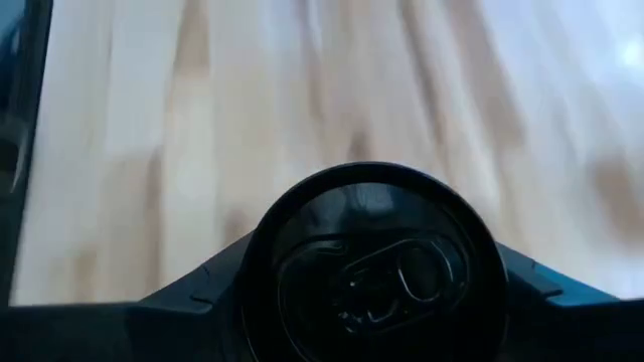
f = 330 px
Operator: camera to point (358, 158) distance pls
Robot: Depth: 26.6 centimeters.
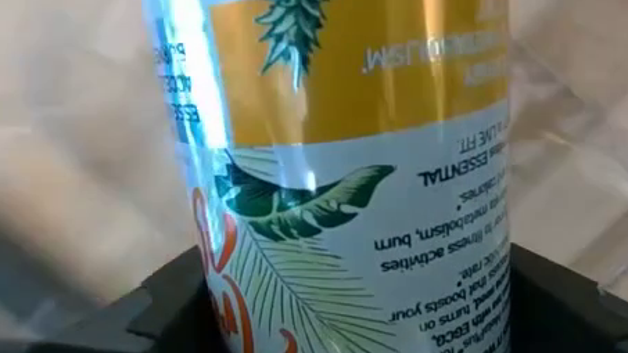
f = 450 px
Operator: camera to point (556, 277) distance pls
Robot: Depth: 7.8 centimeters.
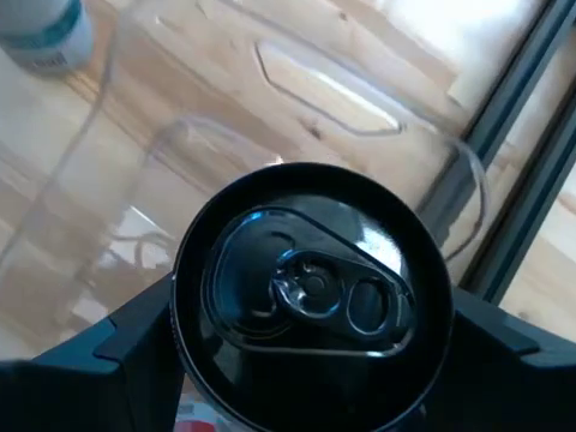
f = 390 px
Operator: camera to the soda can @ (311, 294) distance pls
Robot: Depth: 7.5 centimeters.
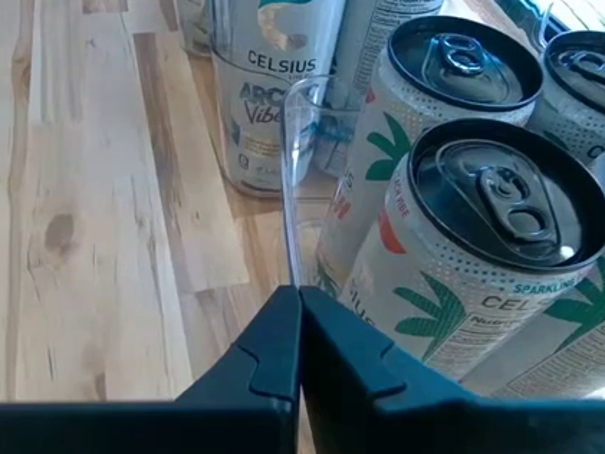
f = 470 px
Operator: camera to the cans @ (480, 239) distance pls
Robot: Depth: 13.7 centimeters.
